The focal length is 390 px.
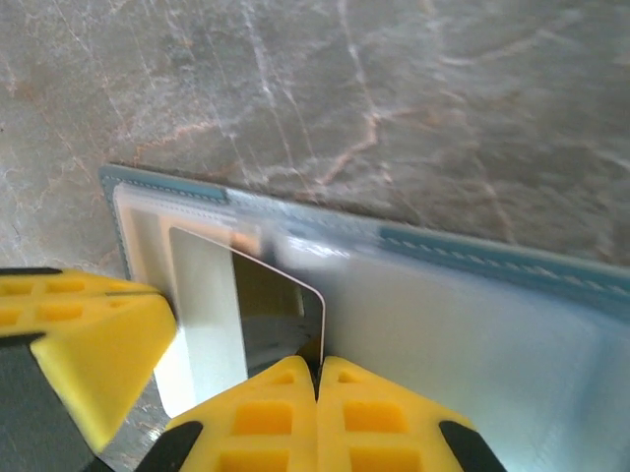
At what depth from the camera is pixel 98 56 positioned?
106mm

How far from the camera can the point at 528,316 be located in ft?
0.224

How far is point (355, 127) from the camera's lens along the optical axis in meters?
0.074

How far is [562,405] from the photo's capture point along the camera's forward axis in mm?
70

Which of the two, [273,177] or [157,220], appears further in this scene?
[157,220]

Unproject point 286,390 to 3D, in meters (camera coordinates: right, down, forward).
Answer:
(-0.006, 0.030, 0.073)

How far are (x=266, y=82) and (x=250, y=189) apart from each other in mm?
27

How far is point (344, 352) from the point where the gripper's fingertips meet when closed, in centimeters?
0.8

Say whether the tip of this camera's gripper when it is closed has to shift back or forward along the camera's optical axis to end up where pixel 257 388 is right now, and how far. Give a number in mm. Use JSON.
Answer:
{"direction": "back", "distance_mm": 19}

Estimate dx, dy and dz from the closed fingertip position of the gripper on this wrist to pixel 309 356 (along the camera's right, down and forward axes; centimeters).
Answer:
(-0.3, -0.3, 0.8)

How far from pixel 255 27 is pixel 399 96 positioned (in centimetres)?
3.3

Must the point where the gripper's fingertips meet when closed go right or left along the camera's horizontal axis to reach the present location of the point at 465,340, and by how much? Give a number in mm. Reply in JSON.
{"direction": "right", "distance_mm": 29}

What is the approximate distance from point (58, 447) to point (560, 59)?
0.128 meters

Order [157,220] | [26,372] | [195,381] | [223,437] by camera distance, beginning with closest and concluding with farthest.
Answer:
[223,437], [26,372], [157,220], [195,381]

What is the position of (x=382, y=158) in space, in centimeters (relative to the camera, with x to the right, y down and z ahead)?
(1.2, -1.4, 7.4)

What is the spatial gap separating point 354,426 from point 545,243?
47 millimetres

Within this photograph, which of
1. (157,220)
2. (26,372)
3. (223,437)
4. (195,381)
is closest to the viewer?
(223,437)

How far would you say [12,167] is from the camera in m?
0.169

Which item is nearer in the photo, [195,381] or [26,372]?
[26,372]

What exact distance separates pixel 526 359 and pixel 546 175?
0.034 m

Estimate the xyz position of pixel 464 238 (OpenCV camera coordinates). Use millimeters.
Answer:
(27, 1, 71)

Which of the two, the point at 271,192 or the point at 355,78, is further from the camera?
the point at 271,192

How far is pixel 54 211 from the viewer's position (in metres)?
0.164

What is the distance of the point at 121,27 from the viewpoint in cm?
9.7

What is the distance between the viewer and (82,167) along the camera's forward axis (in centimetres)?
13.6

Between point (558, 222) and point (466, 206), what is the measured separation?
0.015 metres

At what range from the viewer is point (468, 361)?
7.7 centimetres
